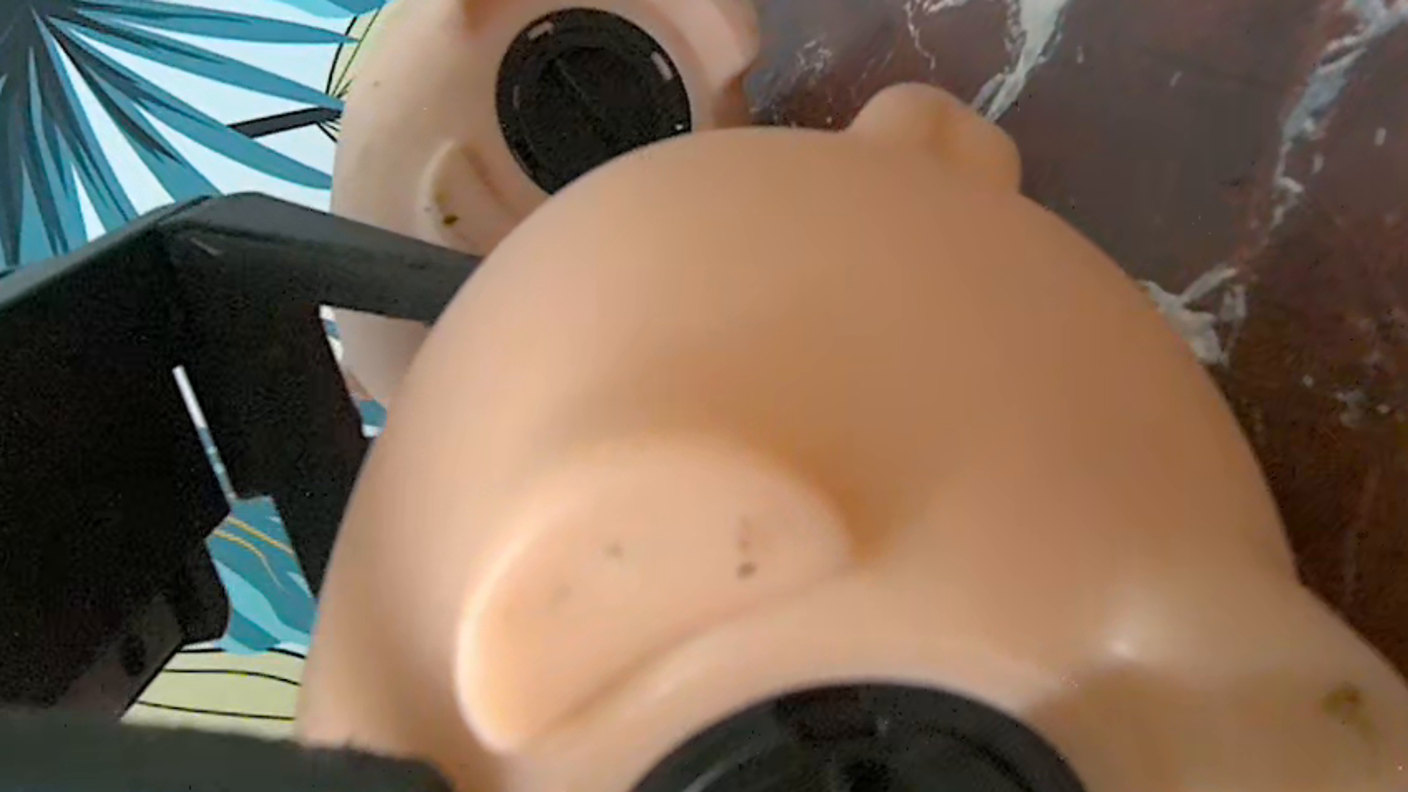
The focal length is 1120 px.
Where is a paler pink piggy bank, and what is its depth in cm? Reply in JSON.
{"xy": [804, 429], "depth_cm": 9.0}
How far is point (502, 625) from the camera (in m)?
0.082
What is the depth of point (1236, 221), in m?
0.150
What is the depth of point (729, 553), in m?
0.084
